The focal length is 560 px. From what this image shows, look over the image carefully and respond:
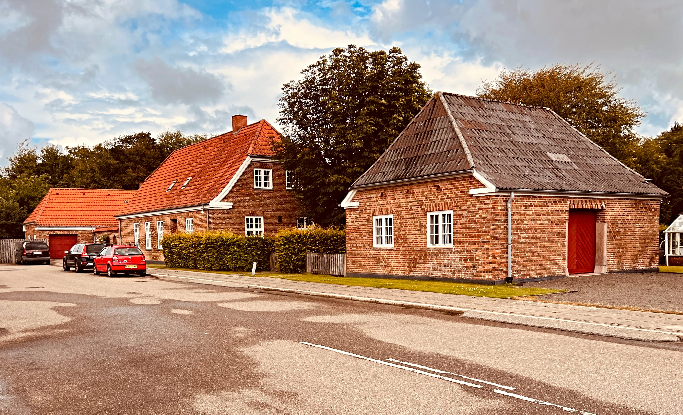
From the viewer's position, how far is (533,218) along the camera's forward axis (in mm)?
18797

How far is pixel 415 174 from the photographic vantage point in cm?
2072

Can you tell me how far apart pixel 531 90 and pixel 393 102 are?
20950 millimetres

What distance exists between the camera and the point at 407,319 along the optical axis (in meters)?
11.8

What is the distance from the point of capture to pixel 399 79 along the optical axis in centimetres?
2772

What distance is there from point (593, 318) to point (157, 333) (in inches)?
331

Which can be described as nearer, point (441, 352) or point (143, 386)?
point (143, 386)

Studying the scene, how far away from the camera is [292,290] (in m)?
18.2

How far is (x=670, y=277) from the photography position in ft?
66.0

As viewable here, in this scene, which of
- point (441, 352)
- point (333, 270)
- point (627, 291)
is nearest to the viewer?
point (441, 352)

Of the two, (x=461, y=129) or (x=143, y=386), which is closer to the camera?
(x=143, y=386)

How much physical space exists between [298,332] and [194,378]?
135 inches

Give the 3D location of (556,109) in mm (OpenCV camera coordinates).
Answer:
(16115, -7308, 42000)

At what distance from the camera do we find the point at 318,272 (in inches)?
1019

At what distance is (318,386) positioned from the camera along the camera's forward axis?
21.4ft

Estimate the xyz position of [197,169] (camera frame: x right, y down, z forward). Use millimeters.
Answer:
(-9939, -2603, 38875)

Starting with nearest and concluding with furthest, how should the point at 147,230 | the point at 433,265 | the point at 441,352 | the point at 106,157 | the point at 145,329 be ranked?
the point at 441,352 < the point at 145,329 < the point at 433,265 < the point at 147,230 < the point at 106,157

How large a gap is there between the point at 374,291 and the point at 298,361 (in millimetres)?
9465

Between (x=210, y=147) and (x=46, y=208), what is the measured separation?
20529 millimetres

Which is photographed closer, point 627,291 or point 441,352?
point 441,352

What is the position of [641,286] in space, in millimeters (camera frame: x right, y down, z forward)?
(9045, 2378, 16922)

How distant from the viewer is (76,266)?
32562 millimetres

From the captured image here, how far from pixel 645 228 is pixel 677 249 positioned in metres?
10.2
